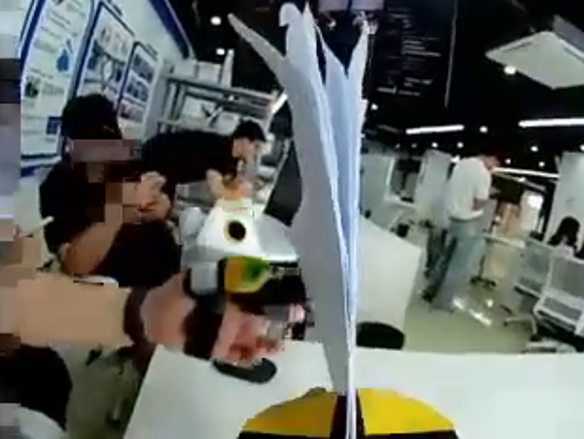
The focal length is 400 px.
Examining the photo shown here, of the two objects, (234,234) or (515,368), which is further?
(515,368)

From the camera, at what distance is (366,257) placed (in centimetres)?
219.0

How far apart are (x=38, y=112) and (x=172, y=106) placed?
336.9cm

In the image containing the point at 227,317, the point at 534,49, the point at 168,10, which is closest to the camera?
the point at 227,317

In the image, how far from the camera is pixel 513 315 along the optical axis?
3615 millimetres

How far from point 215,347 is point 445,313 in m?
3.704

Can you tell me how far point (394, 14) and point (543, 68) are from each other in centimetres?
303.3

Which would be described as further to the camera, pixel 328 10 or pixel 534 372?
pixel 328 10

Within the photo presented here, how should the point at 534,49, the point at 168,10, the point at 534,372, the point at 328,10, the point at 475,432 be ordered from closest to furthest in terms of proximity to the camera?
the point at 475,432 → the point at 534,372 → the point at 328,10 → the point at 534,49 → the point at 168,10

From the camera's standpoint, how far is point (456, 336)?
302.6 cm

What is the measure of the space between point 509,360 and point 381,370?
361 mm

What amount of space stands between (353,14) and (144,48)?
3364 mm

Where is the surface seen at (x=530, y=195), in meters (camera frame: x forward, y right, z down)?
(5.015, 3.441, -0.354)

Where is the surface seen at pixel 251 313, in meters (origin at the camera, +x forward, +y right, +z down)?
(0.355, -0.038, 0.086)

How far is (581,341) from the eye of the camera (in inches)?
101.07

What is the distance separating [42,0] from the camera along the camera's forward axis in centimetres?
154.3

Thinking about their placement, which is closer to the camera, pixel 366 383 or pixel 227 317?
pixel 227 317

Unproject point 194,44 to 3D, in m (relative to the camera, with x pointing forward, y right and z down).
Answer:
(5.047, -1.412, -2.412)

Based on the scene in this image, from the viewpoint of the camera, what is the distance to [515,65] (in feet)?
9.927

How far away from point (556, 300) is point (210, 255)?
317.4 centimetres

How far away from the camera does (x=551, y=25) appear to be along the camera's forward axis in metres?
2.250

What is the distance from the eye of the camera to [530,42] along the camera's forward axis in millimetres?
2504

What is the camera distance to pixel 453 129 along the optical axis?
5.172m
